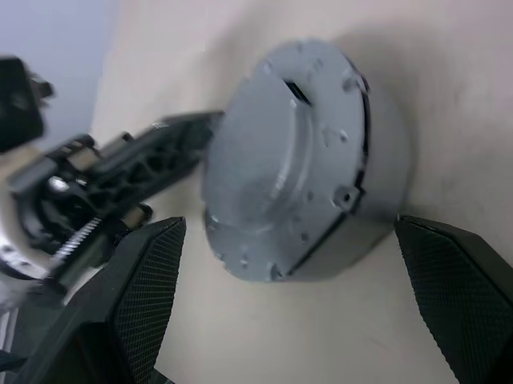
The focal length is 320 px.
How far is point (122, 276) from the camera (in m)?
0.06
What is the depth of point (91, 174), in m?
0.15
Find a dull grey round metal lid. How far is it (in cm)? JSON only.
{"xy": [285, 150], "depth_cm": 9.7}
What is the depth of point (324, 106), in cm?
9.3
